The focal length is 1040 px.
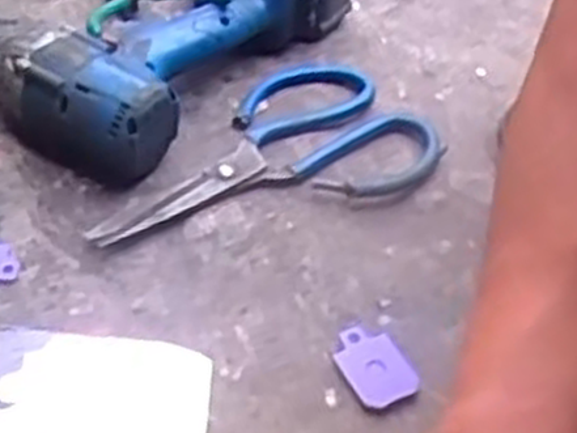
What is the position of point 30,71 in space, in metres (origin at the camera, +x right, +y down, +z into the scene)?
(-0.145, -0.082, 0.573)

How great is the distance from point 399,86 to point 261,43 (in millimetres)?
94

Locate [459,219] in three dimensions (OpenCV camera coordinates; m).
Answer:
(0.096, 0.001, 0.608)

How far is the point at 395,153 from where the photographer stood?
629 mm

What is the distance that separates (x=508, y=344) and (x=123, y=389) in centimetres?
22.2

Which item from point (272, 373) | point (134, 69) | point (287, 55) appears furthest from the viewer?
point (287, 55)

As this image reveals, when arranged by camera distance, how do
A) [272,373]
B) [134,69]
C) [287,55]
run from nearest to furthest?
[272,373] < [134,69] < [287,55]

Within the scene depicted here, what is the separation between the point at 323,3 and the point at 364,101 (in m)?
0.070

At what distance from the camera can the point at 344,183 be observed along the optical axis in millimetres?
608

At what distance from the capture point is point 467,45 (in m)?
0.725

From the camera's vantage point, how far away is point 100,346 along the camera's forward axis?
515mm

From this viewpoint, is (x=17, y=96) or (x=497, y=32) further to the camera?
(x=497, y=32)

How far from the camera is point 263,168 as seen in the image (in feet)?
1.985

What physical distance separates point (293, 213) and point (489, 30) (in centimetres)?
23.9

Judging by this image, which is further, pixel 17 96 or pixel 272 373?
pixel 17 96

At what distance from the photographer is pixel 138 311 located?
53.4cm

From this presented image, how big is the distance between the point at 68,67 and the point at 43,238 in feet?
0.322

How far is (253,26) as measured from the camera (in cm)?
65.4

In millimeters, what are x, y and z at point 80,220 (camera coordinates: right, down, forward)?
(-116, 2, 574)

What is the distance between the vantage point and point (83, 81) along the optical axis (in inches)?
22.57

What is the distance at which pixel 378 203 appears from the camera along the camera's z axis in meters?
0.604

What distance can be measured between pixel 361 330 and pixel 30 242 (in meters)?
0.182
